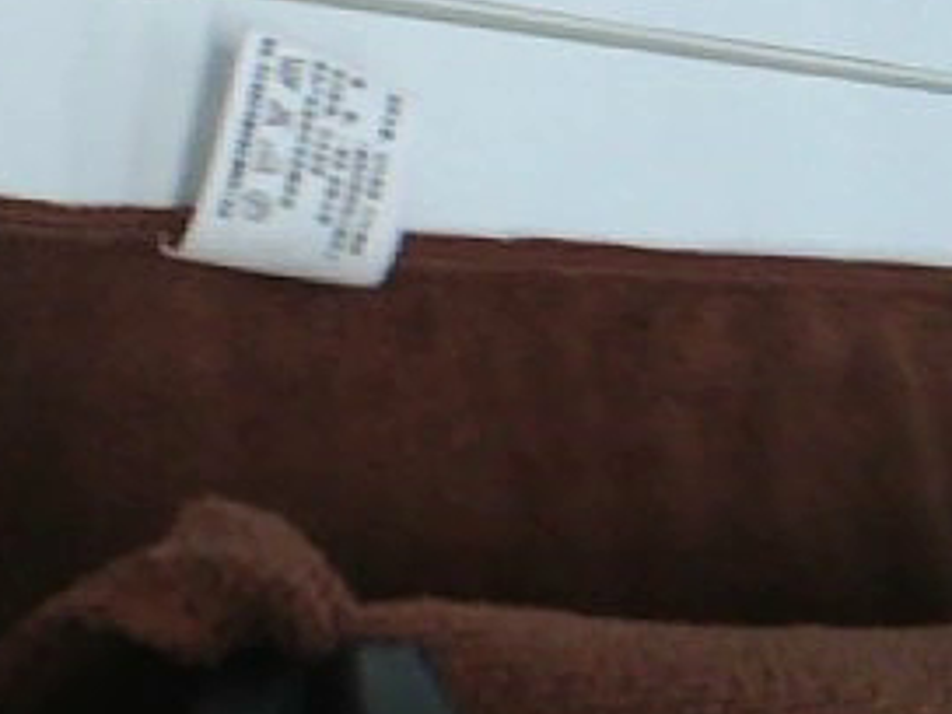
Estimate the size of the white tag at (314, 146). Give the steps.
Real span ≈ 2.9 cm
Edge pixels: (281, 273), (336, 63)
Span in the image = sqrt((336 - 281)^2 + (273 - 63)^2) = 217 px
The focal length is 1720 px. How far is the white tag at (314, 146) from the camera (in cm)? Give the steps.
Depth = focal length * real span / span in the image = 1720 * 2.9 / 217 = 23.0 cm
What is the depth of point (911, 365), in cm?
26.9
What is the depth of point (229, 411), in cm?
20.8
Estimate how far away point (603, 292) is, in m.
0.242
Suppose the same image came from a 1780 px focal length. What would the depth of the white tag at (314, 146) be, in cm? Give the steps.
Depth = focal length * real span / span in the image = 1780 * 2.9 / 217 = 23.8 cm
